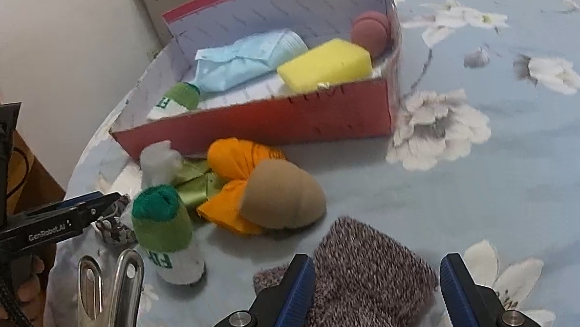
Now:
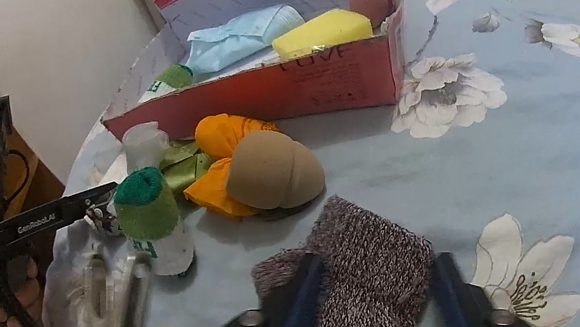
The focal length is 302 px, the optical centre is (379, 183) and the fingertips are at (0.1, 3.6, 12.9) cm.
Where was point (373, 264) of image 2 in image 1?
[383, 279]
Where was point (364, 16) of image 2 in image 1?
[364, 49]
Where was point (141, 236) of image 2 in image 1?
[158, 249]
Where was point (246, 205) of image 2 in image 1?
[257, 225]
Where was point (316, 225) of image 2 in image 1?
[326, 240]
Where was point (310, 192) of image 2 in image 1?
[312, 215]
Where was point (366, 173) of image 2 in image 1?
[363, 199]
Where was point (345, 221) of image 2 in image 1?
[362, 238]
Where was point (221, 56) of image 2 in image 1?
[227, 76]
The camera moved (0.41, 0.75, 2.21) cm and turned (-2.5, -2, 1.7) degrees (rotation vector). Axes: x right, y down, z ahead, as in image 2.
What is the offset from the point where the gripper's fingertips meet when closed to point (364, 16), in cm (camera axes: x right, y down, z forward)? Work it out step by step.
Match in image 1: (364, 49)
Lens distortion: too large to triangulate
Depth by eye ≈ 20.8 cm
Right of the camera ≈ -1.2 cm
Down from the camera ≈ -12.9 cm
Offset = (right, down, depth) - fingertips = (-1.2, -12.9, 20.8) - (0.1, 3.6, 12.9) = (-1.3, -16.5, 7.9) cm
Would the fingertips close on that exact spot? no
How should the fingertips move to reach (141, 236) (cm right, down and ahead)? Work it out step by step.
Match in image 1: (158, 249)
Lens distortion: too large to triangulate
Depth by eye ≈ 12.1 cm
Right of the camera ≈ -12.6 cm
Down from the camera ≈ 2.8 cm
Offset = (right, down, depth) - fingertips = (-12.6, 2.8, 12.1) - (0.1, 3.6, 12.9) = (-12.7, -0.8, -0.8) cm
Would the fingertips close on that exact spot? no
